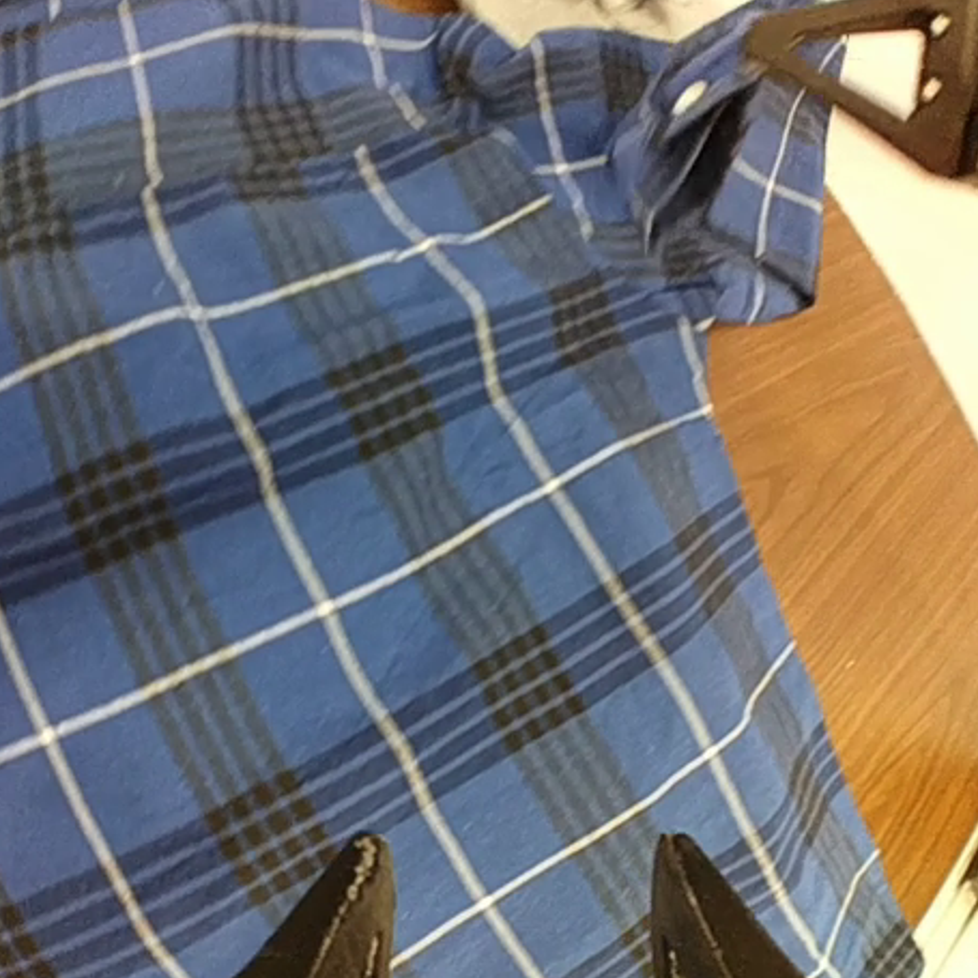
Is the cloth located at (274, 499) on the gripper's line, within 4 centimetres? -> No
What forward advance puts the fingertips level with the cloth located at (274, 499)? -> The cloth located at (274, 499) lies ahead of the gripper tips, along the gripper axis, by 16 centimetres.
